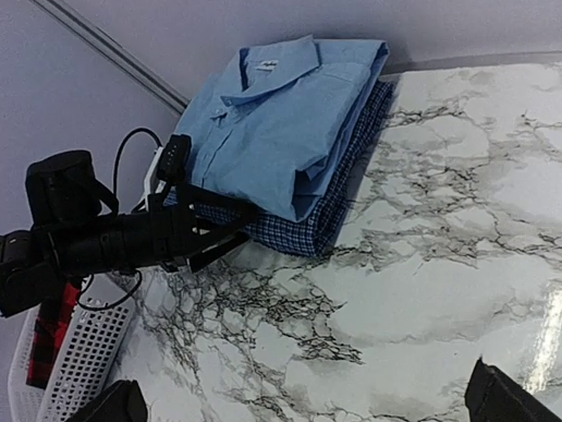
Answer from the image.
Note to self: check how much farther the surface at <526, 357> is from the camera than the surface at <135, 413>. Tell me briefly. Answer: Looks like 121 millimeters.
Which is closest to the camera between the surface at <100, 120> and the surface at <479, 387>? Answer in a sentence. Answer: The surface at <479, 387> is closer.
Distance of the surface at <89, 147> from camera < 1000 millimeters? Answer: yep
Is the separation between the surface at <377, 405> and the camera under 100 millimeters? Answer: nope
If I'm looking through this camera, how far away is the surface at <191, 287>? Tell me briefly. Answer: About 476 millimeters.
Using depth, how far is the surface at <100, 120> from the surface at <526, 357>? Tell me briefly. Answer: Best guess: 779 millimeters.
